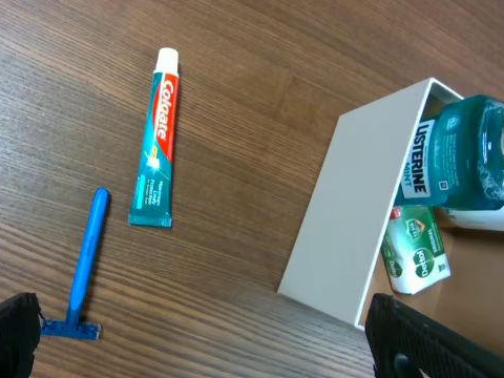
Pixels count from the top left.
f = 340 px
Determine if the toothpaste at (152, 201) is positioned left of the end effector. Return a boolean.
True
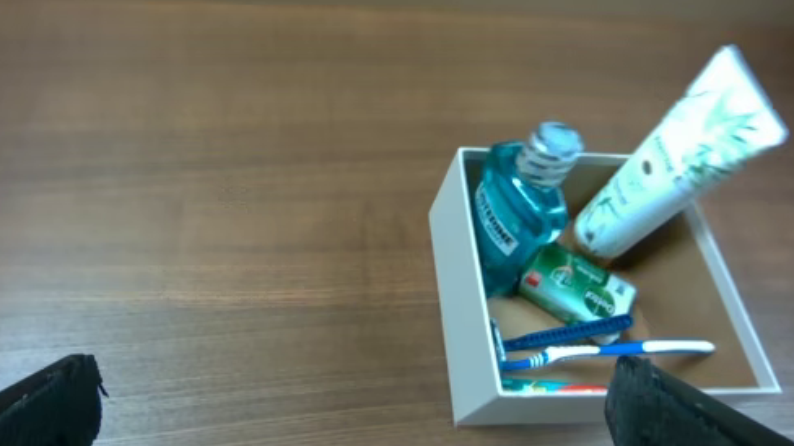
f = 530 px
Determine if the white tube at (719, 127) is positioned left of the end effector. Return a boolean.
False
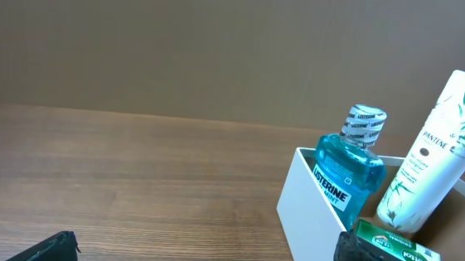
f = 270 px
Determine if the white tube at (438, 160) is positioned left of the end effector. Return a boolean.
False
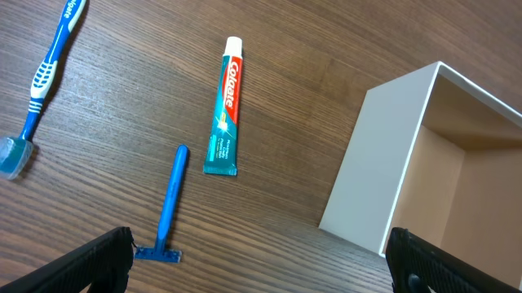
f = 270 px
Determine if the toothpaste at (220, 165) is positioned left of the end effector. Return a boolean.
True
